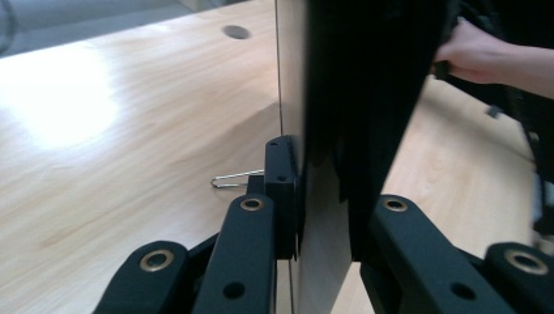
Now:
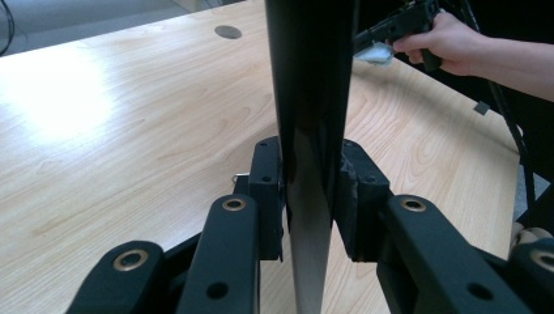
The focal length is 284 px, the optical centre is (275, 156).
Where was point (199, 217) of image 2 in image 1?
[212, 227]
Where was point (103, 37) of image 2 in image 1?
[110, 36]
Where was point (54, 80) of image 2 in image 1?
[60, 81]
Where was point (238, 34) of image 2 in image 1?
[246, 34]
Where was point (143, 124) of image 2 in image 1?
[153, 129]
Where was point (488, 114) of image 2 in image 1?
[500, 118]
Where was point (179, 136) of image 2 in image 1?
[190, 141]
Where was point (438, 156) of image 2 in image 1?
[452, 162]
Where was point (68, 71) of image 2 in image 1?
[75, 72]
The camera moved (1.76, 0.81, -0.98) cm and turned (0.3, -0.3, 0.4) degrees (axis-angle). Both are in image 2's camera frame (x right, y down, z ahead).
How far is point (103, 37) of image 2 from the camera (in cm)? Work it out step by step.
Match in image 1: (110, 36)
Lens distortion: small
Corrected for the turn = (110, 36) rotated by (-0.3, 0.3, -0.4) degrees = (112, 39)
Shift in x = 112 - 103 = 9 px, too small to triangulate
Estimated depth: about 41.6 cm
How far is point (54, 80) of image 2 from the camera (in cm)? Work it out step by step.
Match in image 1: (60, 81)
Lens distortion: small
Corrected for the turn = (60, 81) rotated by (-0.3, 0.3, -0.4) degrees = (62, 84)
Shift in x = 62 - 54 = 8 px, too small to triangulate
Estimated depth: about 33.6 cm
